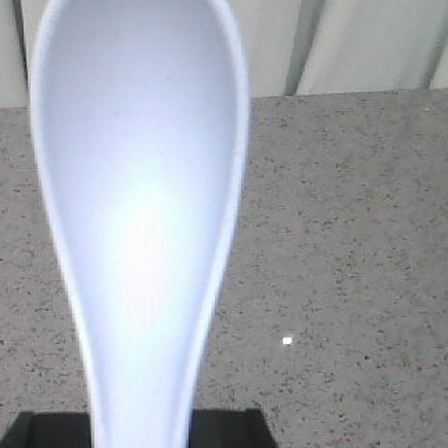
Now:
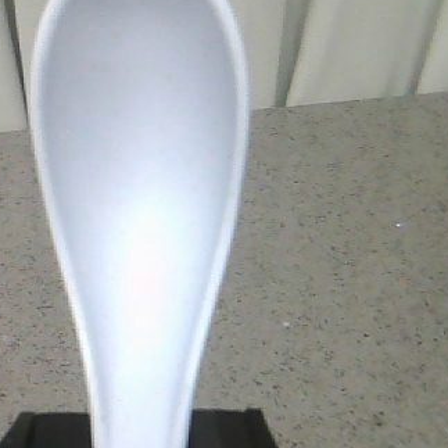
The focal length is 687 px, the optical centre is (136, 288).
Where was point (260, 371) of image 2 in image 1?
[258, 390]
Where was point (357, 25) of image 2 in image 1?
[378, 16]
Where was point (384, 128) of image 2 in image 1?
[397, 125]
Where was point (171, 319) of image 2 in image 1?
moved
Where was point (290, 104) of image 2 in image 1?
[301, 93]
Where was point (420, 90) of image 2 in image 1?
[435, 84]
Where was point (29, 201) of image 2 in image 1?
[30, 189]
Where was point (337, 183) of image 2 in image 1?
[346, 186]
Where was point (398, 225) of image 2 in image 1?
[405, 236]
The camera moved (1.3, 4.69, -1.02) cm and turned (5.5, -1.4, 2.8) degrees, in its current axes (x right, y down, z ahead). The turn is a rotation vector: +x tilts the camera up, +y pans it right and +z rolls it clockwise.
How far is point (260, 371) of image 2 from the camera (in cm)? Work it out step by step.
Match in image 1: (258, 390)
Lens distortion: small
Corrected for the turn = (258, 390) rotated by (-5.5, 1.4, -2.8) degrees = (284, 453)
Shift in y = 453 − 371 = 82 px
Pixels from centre = 453 − 288 = 165 px
Depth = (focal length × move down − pixels from centre × move ahead) ÷ shift = (687 × 4.69 − 165 × (-1.02)) ÷ 82 = (3222.03 − (-168.3)) ÷ 82 = 3390.33 ÷ 82 = 41.3 cm
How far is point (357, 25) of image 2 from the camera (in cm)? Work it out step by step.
Match in image 1: (378, 16)
Lens distortion: small
Corrected for the turn = (378, 16) rotated by (-5.5, 1.4, -2.8) degrees = (377, 76)
Shift in y = 76 − 25 = 51 px
Pixels from centre = 76 − 288 = -212 px
Depth = (focal length × move down − pixels from centre × move ahead) ÷ shift = (687 × 4.69 − (-212) × (-1.02)) ÷ 51 = (3222.03 − 216.24) ÷ 51 = 3005.79 ÷ 51 = 58.9 cm
